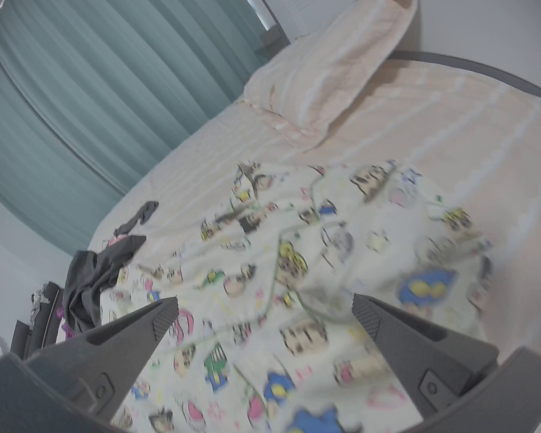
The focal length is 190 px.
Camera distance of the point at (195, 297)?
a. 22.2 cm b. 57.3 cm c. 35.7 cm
a. 22.2 cm

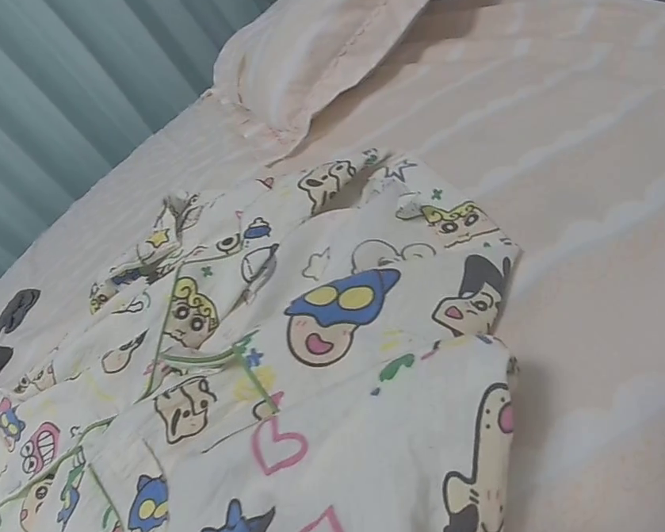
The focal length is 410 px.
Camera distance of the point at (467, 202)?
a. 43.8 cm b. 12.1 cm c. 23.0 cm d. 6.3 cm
c. 23.0 cm

